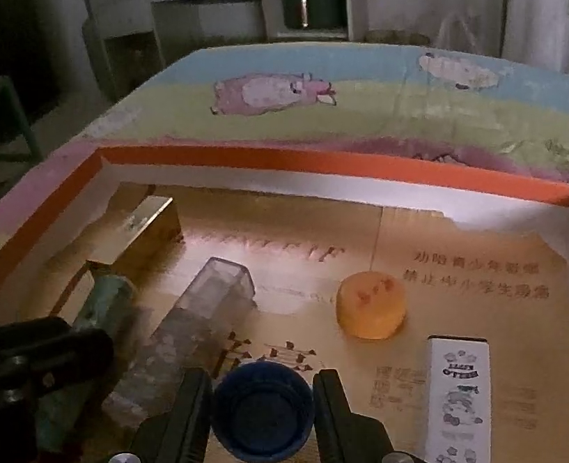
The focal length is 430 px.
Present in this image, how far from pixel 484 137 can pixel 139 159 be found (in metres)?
0.249

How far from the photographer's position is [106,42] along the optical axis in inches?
71.26

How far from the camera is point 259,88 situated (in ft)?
1.323

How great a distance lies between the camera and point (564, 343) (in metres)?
0.153

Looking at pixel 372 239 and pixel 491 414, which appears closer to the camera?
pixel 491 414

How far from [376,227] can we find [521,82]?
1.015 ft

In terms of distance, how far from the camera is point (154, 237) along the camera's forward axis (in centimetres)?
22.3

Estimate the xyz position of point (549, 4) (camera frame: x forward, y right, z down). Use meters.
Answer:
(0.941, 0.764, -0.669)

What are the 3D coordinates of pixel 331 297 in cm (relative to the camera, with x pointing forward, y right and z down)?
(19.0, 2.1, 2.9)

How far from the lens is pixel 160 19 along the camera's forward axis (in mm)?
1659

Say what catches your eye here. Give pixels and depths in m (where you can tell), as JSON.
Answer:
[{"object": "clear plastic box", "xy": [197, 323]}, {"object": "orange cap", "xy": [372, 305], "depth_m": 0.167}, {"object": "green chair", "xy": [20, 114], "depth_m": 1.365}, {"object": "blue bottle cap", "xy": [263, 410], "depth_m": 0.111}, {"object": "white printed box", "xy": [460, 410], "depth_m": 0.130}]

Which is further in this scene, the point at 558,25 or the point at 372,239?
the point at 558,25

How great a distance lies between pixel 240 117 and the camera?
1.168ft

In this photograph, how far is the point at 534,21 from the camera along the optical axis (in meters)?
1.005

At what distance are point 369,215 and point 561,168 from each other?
6.43 inches

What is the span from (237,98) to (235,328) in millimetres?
270

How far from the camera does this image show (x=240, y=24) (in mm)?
1774

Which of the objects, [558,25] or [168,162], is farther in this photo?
[558,25]
